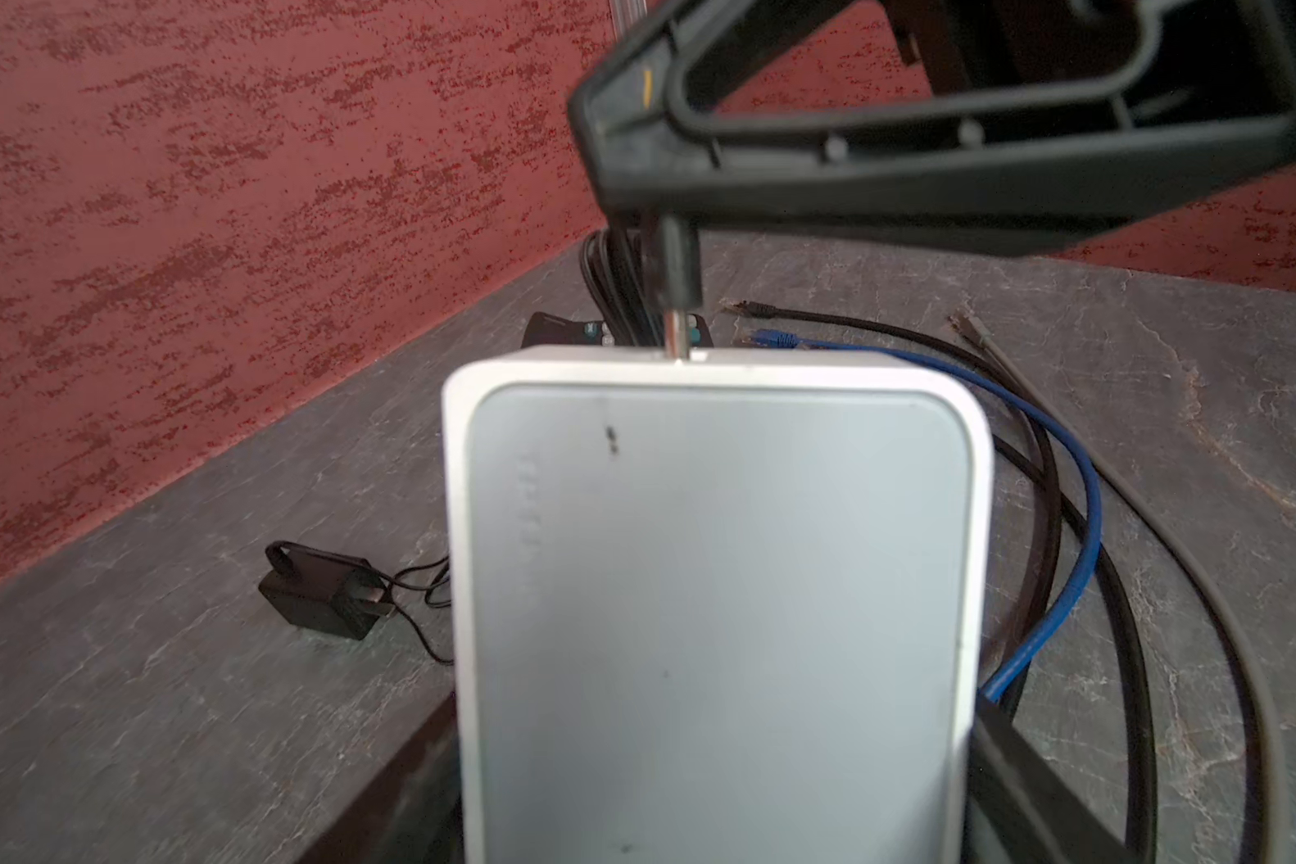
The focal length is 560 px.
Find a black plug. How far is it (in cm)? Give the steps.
Location: (326, 592)
Edge pixels: (264, 577), (395, 607)
Size in pixels = √((395 - 264)² + (607 - 577)²) = 134 px
True size ≈ 6.7 cm
Depth = focal length · true size / size in pixels = 560 · 6.7 / 134 = 28.0 cm
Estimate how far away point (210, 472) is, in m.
0.423
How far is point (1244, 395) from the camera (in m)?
0.341
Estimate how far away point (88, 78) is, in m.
0.356
